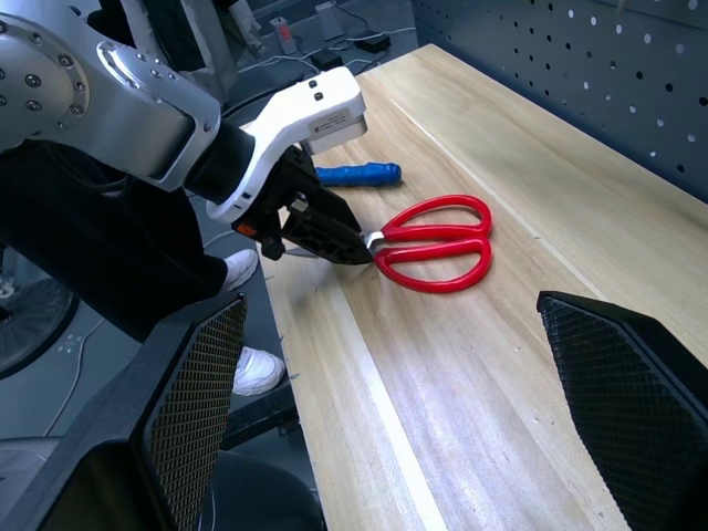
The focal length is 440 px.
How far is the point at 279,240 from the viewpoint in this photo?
11.47 inches

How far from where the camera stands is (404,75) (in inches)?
21.20

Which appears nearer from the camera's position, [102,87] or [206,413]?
[206,413]

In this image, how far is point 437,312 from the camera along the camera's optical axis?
11.72 inches

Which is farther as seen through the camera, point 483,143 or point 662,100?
point 483,143

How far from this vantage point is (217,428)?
0.081 metres

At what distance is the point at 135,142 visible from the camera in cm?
23.0

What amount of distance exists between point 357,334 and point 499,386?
0.322 feet

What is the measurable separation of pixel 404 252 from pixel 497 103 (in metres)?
0.221

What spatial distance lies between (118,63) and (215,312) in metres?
0.191

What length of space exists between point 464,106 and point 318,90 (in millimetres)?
245

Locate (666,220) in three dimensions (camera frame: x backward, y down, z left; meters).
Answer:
(-0.286, -0.029, -0.210)

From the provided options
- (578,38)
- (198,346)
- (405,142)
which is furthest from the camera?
(405,142)

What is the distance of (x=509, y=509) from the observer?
0.208 m

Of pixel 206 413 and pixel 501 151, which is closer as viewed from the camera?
pixel 206 413

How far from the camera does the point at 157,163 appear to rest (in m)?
0.243

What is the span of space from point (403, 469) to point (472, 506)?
0.039 meters

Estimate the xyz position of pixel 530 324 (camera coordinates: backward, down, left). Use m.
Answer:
(-0.270, 0.037, -0.112)

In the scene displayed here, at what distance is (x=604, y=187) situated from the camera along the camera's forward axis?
1.061 ft

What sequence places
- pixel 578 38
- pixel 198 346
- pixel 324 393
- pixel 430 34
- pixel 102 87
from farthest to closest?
pixel 430 34, pixel 578 38, pixel 324 393, pixel 102 87, pixel 198 346

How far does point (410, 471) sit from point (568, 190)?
239mm

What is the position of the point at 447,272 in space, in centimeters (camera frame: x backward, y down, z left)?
(-31.7, 0.6, -7.1)

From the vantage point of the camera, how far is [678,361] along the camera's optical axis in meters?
0.065
